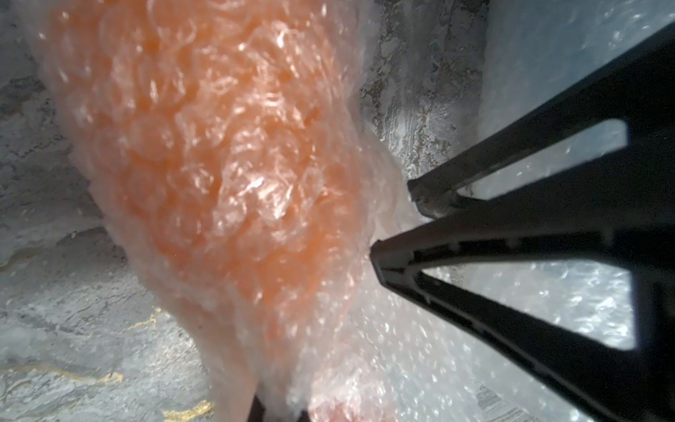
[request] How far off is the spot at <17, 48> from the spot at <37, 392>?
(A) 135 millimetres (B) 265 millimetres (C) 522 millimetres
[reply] (A)
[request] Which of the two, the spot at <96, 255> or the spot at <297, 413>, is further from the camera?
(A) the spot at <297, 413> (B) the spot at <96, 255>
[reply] (B)
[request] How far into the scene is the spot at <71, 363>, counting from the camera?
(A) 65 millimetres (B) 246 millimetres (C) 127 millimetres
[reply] (C)
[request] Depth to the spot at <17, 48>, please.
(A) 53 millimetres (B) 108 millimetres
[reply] (B)
